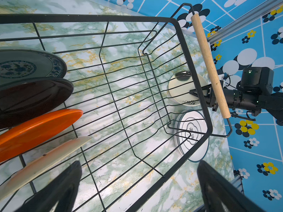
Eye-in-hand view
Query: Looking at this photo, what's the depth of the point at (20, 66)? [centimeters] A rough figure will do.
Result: ~19 cm
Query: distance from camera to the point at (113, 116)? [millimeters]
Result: ~352 mm
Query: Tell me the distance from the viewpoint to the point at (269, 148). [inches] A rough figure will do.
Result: ~22 in
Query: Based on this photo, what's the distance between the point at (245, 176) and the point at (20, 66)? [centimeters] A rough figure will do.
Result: ~96 cm
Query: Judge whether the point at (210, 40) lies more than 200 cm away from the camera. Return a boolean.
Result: false
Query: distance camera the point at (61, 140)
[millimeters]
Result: ~284 mm
